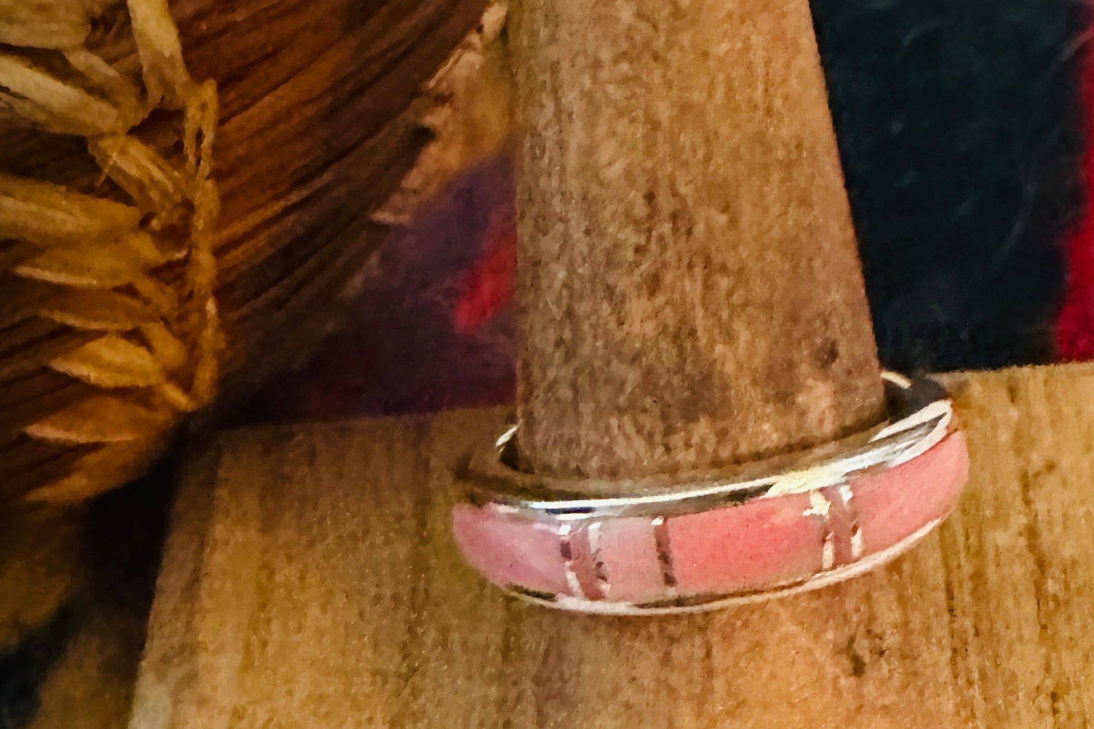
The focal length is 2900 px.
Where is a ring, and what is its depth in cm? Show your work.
Location: (719, 518)
Edge pixels: (466, 558), (967, 479)
Span in pixels = sqrt((967 - 466)^2 + (558 - 479)^2) = 507 px
True span: about 2.1 cm
Distance from the camera = focal length * true span / span in pixels = 2900 * 2.1 / 507 = 12.0 cm
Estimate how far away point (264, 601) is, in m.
0.16
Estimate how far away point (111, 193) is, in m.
0.13
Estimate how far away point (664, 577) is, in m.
0.12
